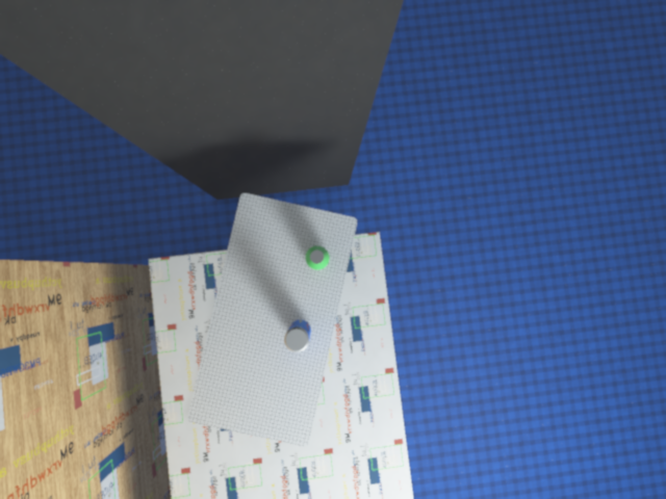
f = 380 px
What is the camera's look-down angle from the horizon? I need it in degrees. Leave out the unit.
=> 86
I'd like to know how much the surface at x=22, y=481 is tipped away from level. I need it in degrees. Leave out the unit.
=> 90
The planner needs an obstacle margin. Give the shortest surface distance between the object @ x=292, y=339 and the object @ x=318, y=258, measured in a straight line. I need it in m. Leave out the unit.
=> 0.126
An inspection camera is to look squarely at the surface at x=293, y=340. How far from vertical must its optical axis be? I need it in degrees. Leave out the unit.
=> 0
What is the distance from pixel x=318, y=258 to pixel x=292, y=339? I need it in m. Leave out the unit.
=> 0.180
